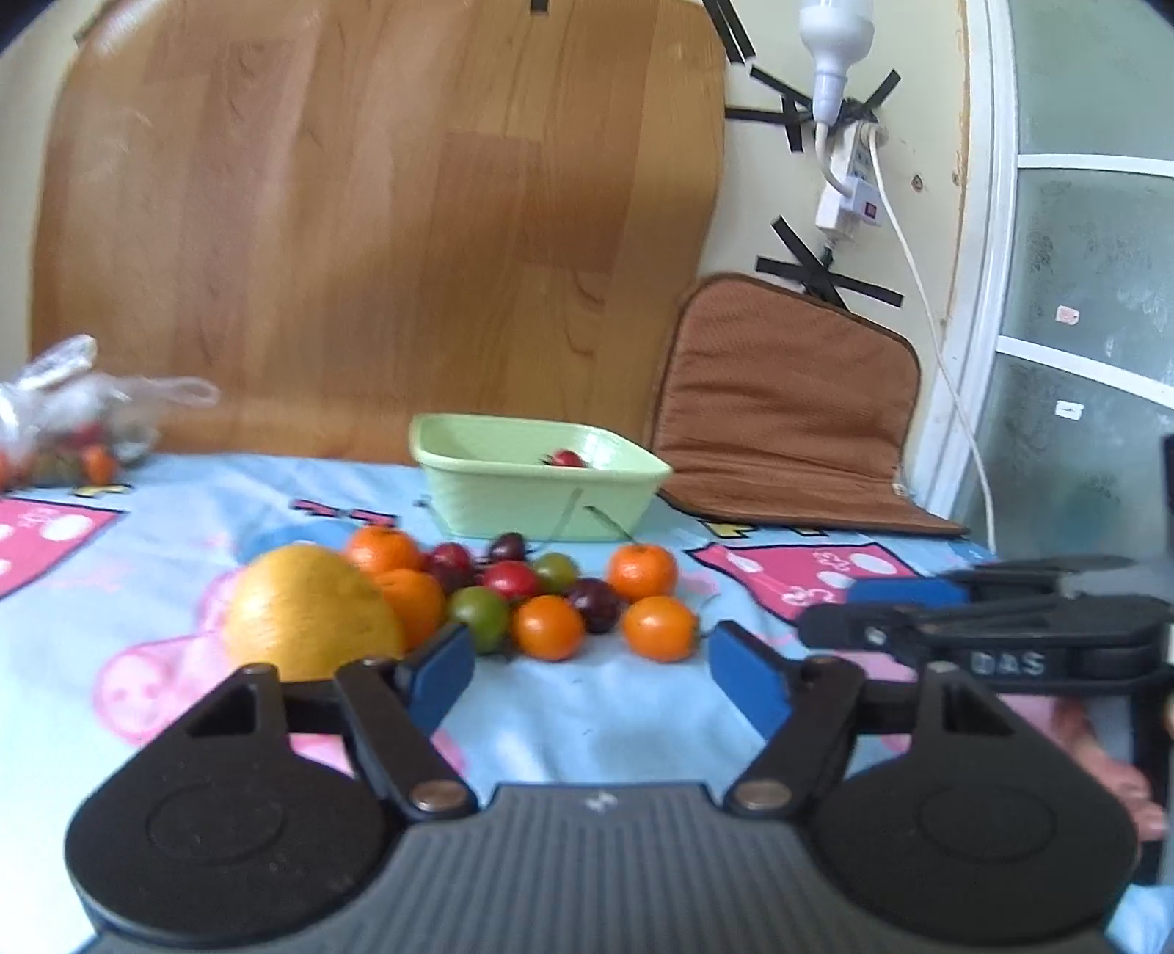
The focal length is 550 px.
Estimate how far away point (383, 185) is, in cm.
40.7
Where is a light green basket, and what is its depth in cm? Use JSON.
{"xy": [491, 485], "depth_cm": 32.5}
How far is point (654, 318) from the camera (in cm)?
53.5
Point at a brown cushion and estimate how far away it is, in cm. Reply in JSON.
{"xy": [784, 412], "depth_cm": 59.4}
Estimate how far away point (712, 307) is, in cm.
53.5
